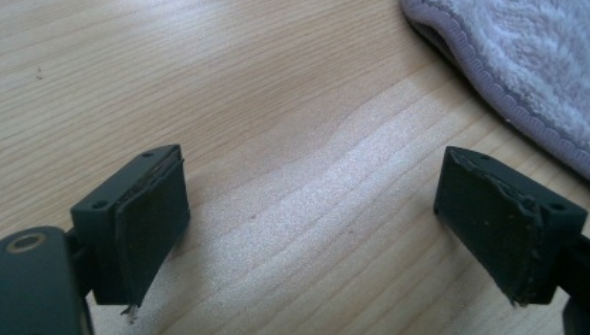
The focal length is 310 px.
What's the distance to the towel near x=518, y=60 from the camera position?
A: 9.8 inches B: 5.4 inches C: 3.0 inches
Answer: B
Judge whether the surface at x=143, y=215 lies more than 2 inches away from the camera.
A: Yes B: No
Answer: A
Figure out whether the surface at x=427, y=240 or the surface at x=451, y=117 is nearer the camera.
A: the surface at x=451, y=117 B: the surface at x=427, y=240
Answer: B
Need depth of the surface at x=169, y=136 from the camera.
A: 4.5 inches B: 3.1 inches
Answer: A
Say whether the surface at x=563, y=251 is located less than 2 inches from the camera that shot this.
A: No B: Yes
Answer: A
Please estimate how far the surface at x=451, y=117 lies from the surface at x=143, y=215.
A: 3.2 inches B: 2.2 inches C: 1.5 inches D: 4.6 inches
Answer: D
